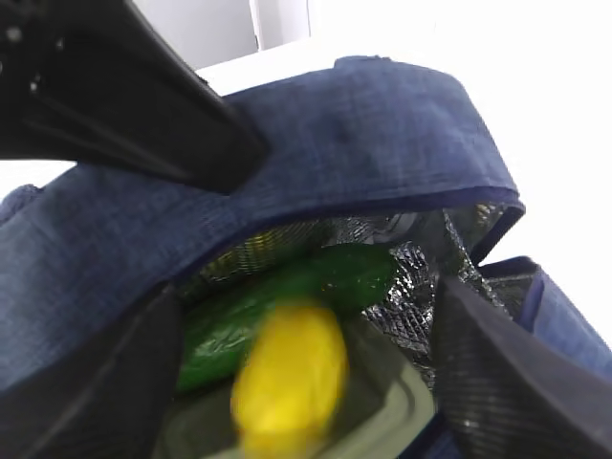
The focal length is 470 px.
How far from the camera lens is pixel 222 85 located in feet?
1.97

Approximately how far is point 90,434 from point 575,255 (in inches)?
15.21

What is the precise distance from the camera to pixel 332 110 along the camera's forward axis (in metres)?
0.16

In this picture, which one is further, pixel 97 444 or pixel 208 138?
pixel 208 138

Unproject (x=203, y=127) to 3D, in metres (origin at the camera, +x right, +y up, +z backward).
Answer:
(-0.031, 0.025, -0.137)

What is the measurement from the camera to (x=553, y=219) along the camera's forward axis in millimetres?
398

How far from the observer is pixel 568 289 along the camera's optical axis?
1.158 ft

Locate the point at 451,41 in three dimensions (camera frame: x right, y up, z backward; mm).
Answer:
(184, 218, -604)

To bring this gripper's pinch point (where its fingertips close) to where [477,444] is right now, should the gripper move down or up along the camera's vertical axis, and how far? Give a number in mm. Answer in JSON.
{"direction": "down", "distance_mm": 20}

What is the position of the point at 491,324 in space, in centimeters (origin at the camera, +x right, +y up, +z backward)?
(3.6, -2.2, -9.3)

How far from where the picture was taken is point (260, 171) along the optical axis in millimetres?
159

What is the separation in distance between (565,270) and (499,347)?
32.5 cm

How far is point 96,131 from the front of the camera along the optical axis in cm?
12.3

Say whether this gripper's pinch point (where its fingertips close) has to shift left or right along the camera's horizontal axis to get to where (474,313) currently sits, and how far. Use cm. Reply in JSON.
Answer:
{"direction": "right", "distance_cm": 3.6}

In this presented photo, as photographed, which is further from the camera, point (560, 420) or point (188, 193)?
point (188, 193)

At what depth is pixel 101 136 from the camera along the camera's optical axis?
12.4 cm

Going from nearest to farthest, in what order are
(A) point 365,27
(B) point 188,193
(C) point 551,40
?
(B) point 188,193, (C) point 551,40, (A) point 365,27

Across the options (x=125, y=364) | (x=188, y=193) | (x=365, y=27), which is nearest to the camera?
(x=125, y=364)

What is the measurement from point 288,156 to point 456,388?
0.294ft

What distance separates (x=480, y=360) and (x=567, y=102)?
0.46m

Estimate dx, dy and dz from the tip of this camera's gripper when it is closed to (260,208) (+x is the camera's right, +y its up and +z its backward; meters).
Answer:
(-0.015, 0.026, -0.039)

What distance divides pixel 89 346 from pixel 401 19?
66.6 centimetres

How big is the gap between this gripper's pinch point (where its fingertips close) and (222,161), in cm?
5.5

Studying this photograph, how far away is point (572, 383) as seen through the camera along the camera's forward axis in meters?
0.07

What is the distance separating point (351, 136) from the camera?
0.16m

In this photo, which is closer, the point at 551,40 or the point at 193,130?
the point at 193,130

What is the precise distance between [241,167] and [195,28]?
130.9 cm
